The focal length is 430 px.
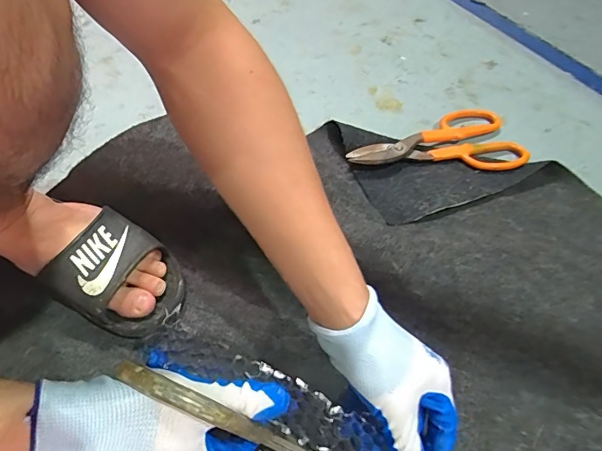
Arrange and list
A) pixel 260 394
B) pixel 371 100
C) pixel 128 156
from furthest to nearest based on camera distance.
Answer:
pixel 371 100, pixel 128 156, pixel 260 394

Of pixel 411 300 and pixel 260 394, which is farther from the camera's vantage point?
pixel 411 300

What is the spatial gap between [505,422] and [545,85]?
0.543m

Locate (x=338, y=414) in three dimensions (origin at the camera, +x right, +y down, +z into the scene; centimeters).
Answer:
(3.0, 15.1, 34.6)

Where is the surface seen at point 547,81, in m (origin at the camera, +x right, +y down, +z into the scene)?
(0.402, -0.235, 0.706)

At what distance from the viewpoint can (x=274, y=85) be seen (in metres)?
0.312

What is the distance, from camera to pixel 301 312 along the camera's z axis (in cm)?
47.7

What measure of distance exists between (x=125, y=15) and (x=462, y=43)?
0.686m

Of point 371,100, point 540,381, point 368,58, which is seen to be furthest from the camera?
point 368,58

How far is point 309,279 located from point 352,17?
2.238 ft

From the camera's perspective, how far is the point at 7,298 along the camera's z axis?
478 millimetres

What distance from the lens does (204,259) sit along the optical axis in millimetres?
505

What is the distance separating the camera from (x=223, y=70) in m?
0.295

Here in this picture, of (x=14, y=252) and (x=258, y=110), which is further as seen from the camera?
(x=14, y=252)

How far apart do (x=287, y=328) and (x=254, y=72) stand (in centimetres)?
27.1

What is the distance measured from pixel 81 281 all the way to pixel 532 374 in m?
0.458

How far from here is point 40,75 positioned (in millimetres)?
168

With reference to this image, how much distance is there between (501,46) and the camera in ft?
2.525

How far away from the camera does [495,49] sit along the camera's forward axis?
2.501 ft

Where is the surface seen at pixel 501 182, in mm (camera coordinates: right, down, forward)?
(267, -58, 577)

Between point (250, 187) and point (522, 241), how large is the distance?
311 mm

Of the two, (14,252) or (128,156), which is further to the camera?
(128,156)

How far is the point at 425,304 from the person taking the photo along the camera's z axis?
0.431 metres
